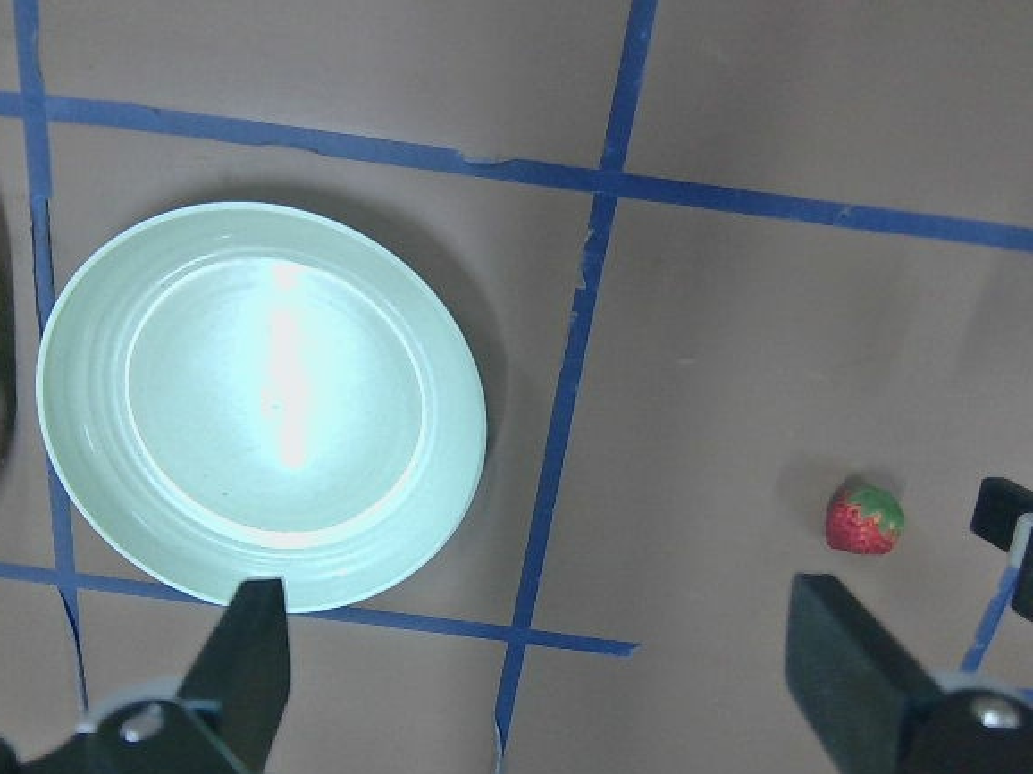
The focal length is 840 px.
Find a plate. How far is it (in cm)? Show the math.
Location: (260, 401)
Endpoints: (35, 382), (485, 427)
Size in the image = √((485 − 35)² + (427 − 382)²) = 452 px
Real size ≈ 19.5 cm
Depth = focal length × real size / size in the image = 840 × 19.5 / 452 = 36.2 cm
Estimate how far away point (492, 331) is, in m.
0.373
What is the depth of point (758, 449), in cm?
39.3
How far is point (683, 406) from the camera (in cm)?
38.5
